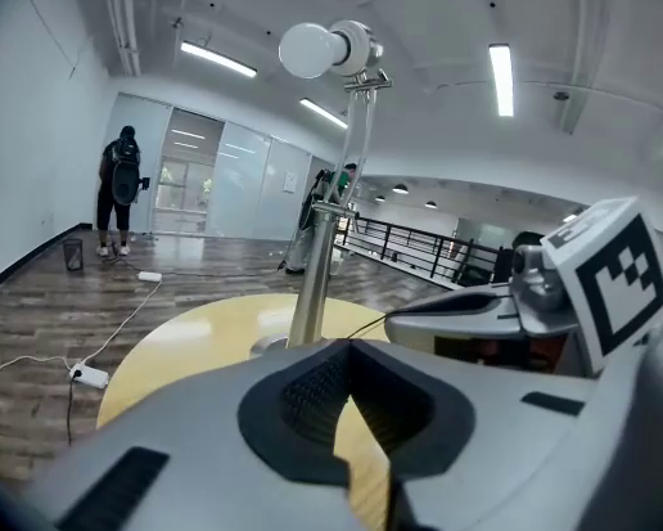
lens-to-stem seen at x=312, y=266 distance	0.23 m
